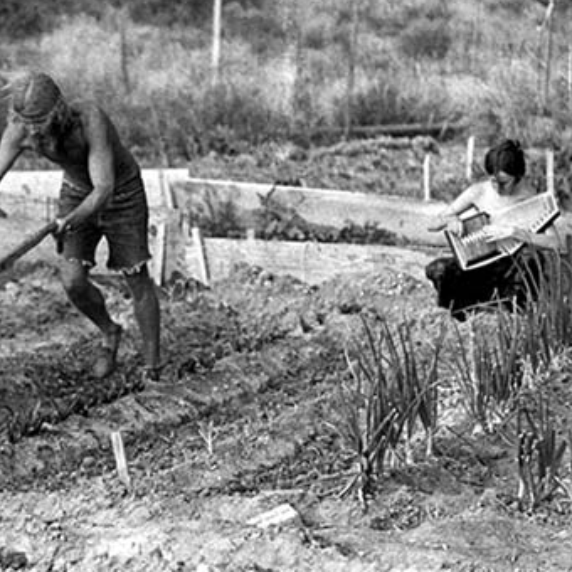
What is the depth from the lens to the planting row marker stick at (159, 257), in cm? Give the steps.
Edges: (162, 219), (157, 286)
Physical size across the view ≈ 38.5 cm
Size in the image = √((162 − 157)² + (286 − 219)²) = 67 px
Focal length ≈ 2750 px
Depth = focal length × physical size / size in the image = 2750 × 38.5 / 67 = 1580.2 cm
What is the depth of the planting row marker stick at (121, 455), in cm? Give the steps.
Edges: (115, 430), (126, 488)
Physical size across the view ≈ 20.2 cm
Size in the image = √((126 − 115)² + (488 − 430)²) = 59 px
Depth = focal length × physical size / size in the image = 2750 × 20.2 / 59 = 941.5 cm
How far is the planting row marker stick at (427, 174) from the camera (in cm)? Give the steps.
Edges: (427, 153), (426, 202)
Physical size across the view ≈ 32.1 cm
Size in the image = √((427 − 426)² + (202 − 153)²) = 49 px
Depth = focal length × physical size / size in the image = 2750 × 32.1 / 49 = 1801.5 cm
